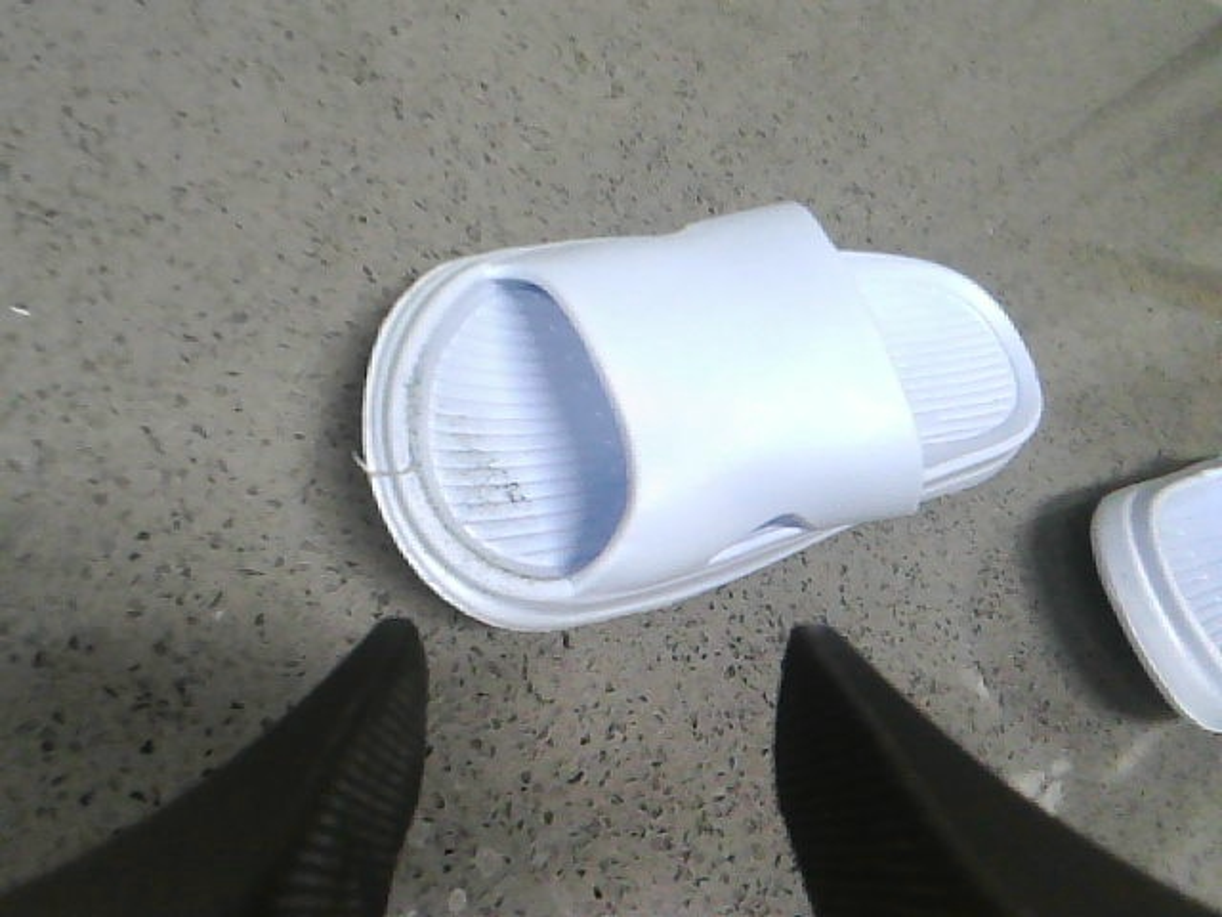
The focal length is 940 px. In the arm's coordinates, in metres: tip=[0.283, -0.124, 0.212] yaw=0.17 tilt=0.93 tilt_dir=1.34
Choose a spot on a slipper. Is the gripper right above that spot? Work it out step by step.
Slipper: at (613, 425)
Where the gripper would land: (365, 770)
Offset right in the image ≈ 0.035 m
Offset up in the image ≈ 0.071 m
Image right, in the arm's axes = (cos(yaw), sin(yaw)) = (cos(0.17), sin(0.17)) = (0.986, 0.169)
Image up, in the arm's axes = (-sin(yaw), cos(yaw)) = (-0.169, 0.986)
Move = offset right × image right + offset up × image up = 0.035 × (0.986, 0.169) + 0.071 × (-0.169, 0.986) = (0.023, 0.076) m
Goal = tip + move = (0.283, -0.124) + (0.023, 0.076) = (0.306, -0.048) m
Distance to move = √(0.023² + 0.076²) = 0.079 m
Lined up (within 0.02 m)? 0.079 ≥ 0.02, so no
